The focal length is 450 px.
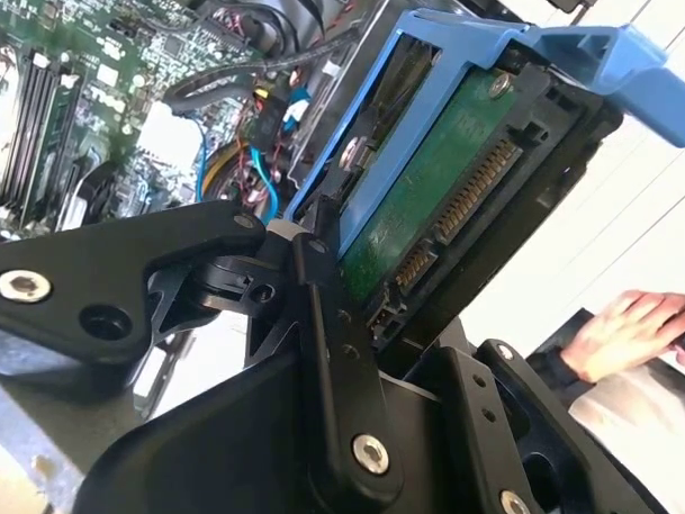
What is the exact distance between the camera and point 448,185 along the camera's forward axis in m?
0.100

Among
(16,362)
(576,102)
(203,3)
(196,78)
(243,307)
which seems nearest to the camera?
(16,362)

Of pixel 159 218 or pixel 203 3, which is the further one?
pixel 203 3

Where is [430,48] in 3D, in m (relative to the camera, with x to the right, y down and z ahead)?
(0.027, -0.064, 0.136)

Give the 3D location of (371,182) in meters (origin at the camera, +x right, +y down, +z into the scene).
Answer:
(0.009, -0.022, 0.133)

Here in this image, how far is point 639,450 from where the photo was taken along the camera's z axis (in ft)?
2.110

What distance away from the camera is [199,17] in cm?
31.7

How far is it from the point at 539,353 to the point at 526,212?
674mm

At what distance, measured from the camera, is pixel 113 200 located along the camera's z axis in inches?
15.39

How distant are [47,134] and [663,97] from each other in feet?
1.288

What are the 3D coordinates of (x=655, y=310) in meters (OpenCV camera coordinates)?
(0.414, 0.071, 0.586)

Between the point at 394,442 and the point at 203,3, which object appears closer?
the point at 394,442

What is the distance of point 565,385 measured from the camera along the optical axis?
0.668m

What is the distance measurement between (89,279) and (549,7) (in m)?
0.205

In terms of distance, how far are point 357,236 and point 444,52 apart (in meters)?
0.057

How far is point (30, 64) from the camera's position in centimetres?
32.5

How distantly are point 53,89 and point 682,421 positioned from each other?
897mm

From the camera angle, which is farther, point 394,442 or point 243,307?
point 243,307

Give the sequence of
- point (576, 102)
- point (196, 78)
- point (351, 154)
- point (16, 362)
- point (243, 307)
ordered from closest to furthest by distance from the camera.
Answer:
point (16, 362)
point (576, 102)
point (243, 307)
point (351, 154)
point (196, 78)

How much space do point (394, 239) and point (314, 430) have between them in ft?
0.185

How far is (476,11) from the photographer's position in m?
0.200

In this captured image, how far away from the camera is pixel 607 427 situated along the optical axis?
2.176ft

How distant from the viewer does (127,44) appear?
1.074 ft
